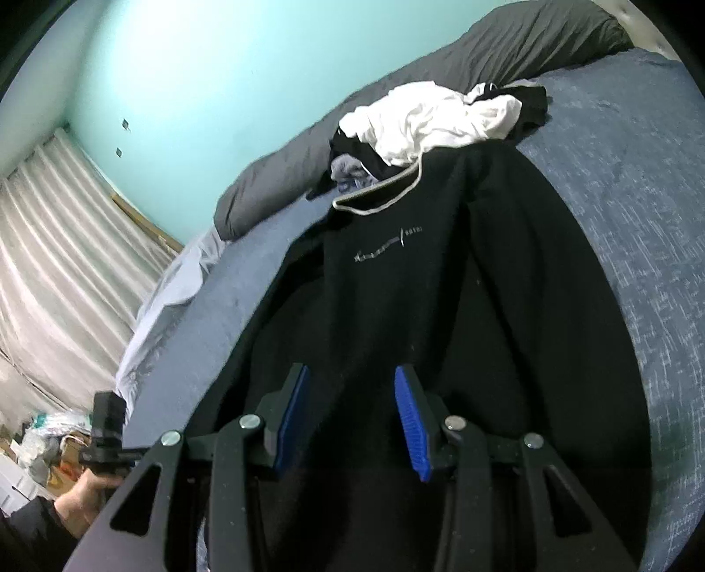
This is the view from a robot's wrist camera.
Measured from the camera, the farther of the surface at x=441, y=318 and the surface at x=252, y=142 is the surface at x=252, y=142.
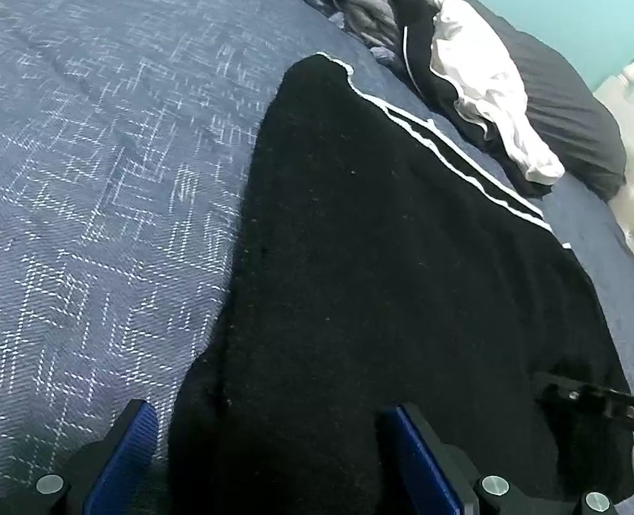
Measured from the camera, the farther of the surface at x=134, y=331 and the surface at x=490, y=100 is the surface at x=490, y=100.
